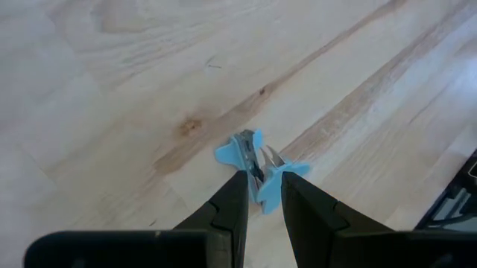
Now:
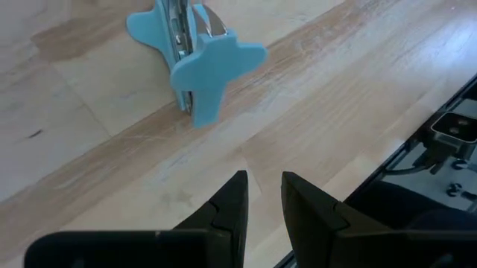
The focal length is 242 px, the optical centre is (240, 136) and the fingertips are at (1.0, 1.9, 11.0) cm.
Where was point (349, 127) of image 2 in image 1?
[383, 184]
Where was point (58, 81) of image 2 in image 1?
[166, 187]
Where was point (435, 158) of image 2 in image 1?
out of view
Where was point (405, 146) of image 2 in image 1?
[447, 193]
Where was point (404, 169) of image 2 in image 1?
[452, 217]
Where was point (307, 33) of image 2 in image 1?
[328, 119]
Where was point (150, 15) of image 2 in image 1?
[229, 146]
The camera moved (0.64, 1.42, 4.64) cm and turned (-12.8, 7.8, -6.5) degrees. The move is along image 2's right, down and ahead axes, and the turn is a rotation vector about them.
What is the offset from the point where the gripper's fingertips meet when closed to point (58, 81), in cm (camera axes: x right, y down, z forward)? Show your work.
Match in image 1: (166, 187)
Lens distortion: small
With the camera's turn undone = (166, 187) rotated by (12.8, -7.8, 6.5) degrees = (127, 123)
Shift in x = 127 − 58 = 69 px
Pixels from centre = 127 − 240 = -113 px
Depth = (focal length × move right − pixels from centre × move ahead) ÷ shift = (242 × 0.64 − (-113) × 4.64) ÷ 69 = (154.88 − (-524.32)) ÷ 69 = 679.2 ÷ 69 = 9.8 cm
Right of the camera = (x − centre x) × depth ÷ focal length = (58 − 240) × 9.8 ÷ 242 = -7.4 cm
Down from the camera = (y − centre y) × depth ÷ focal length = (81 − 136) × 9.8 ÷ 242 = -2.2 cm
From the fingertips = (right, down, depth) − fingertips = (-7.4, -2.2, 9.8) − (1.0, 1.9, 11.0) = (-8.4, -4.1, -1.2) cm
If I closed now, would that point be between the fingertips? no
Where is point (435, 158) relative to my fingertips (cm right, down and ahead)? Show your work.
Match in image 1: out of view, so can't triangulate
Depth by eye ≈ 27.1 cm
Right of the camera ≈ 22.2 cm
Down from the camera ≈ 2.4 cm
From the fingertips = (right, down, depth) − fingertips = (22.2, 2.4, 27.1) − (1.0, 1.9, 11.0) = (21.2, 0.5, 16.1) cm
If I closed now, would that point be between the fingertips? no
